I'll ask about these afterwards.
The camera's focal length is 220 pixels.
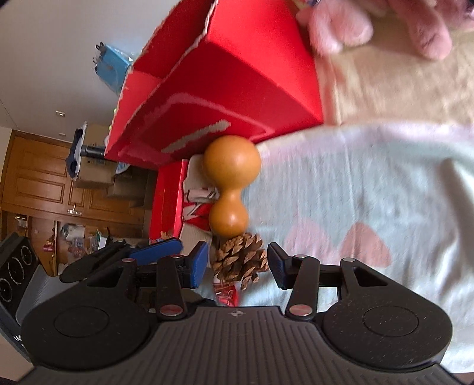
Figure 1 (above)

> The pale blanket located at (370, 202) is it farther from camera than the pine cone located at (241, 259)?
no
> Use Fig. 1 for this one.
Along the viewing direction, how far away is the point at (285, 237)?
0.191 metres from the camera.
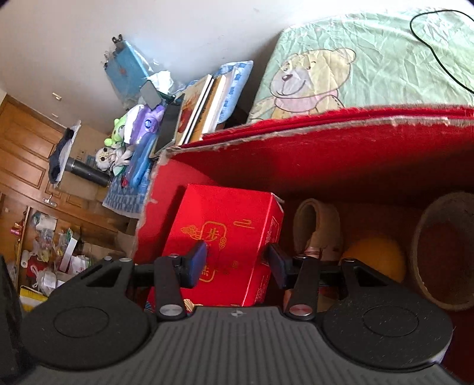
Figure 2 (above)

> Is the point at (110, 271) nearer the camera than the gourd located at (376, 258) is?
yes
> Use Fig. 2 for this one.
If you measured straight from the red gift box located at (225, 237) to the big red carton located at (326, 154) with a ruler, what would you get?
They're about 0.085 metres apart.
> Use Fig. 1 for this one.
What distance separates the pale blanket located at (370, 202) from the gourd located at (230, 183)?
roughly 0.124 metres
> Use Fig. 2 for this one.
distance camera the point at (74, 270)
Roughly 1.444 metres from the viewpoint.
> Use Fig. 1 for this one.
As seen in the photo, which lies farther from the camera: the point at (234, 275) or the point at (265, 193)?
The farther one is the point at (265, 193).
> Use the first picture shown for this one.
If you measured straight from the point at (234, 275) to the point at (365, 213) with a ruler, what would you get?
About 0.114 metres.
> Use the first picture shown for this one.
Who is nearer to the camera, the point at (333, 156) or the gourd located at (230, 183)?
The point at (333, 156), it seems.
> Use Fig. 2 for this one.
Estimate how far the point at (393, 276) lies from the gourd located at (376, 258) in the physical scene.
It comes to 0.019 metres.
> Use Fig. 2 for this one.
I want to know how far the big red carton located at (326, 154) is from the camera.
Approximately 0.130 metres.
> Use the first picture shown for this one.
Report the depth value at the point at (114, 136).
The depth is 0.315 metres.
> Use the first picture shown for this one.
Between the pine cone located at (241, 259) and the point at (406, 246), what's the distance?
The distance is about 0.129 metres.
